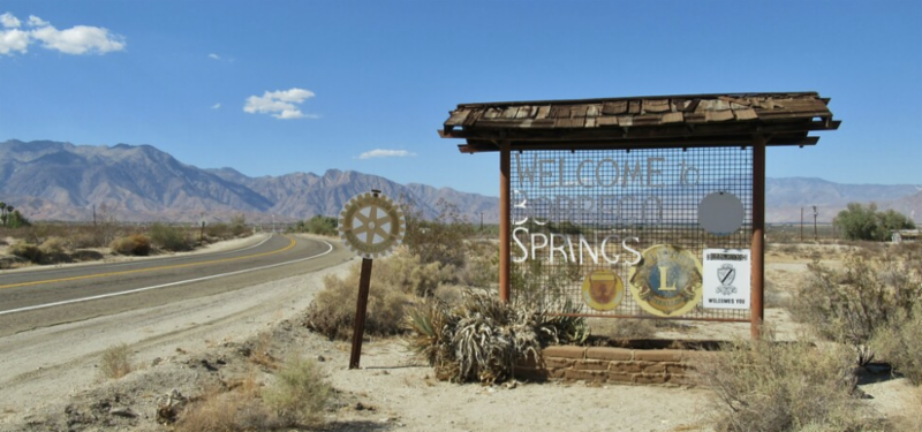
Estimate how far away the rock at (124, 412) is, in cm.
611.7
